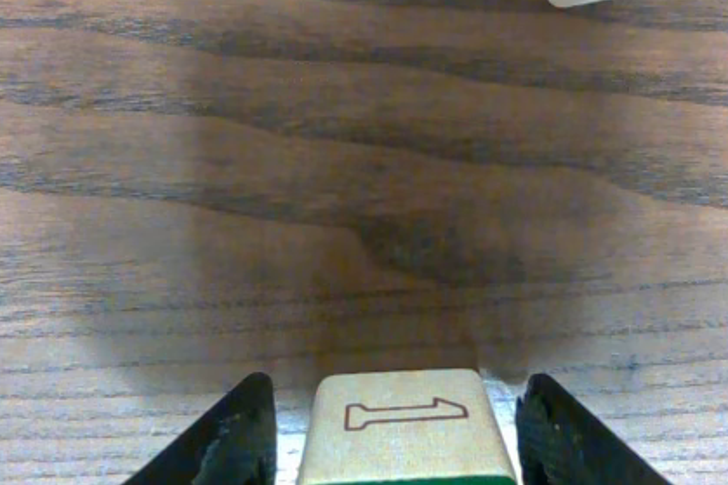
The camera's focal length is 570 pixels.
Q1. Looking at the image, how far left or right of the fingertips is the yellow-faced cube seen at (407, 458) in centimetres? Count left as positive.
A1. -0.3

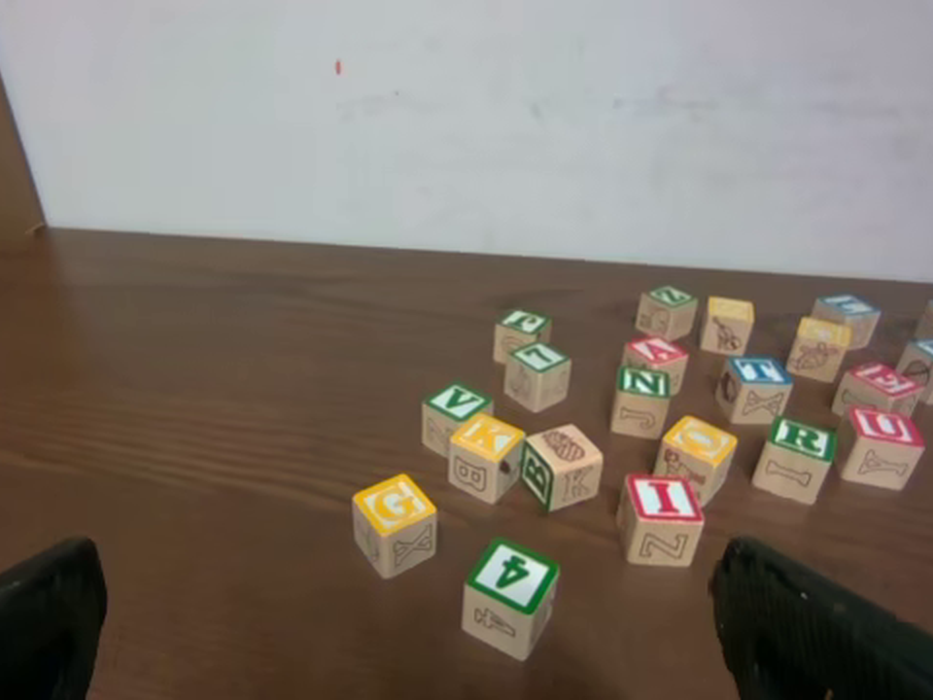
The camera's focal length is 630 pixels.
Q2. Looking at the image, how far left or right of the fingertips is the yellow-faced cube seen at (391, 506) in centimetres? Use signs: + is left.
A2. 0.5

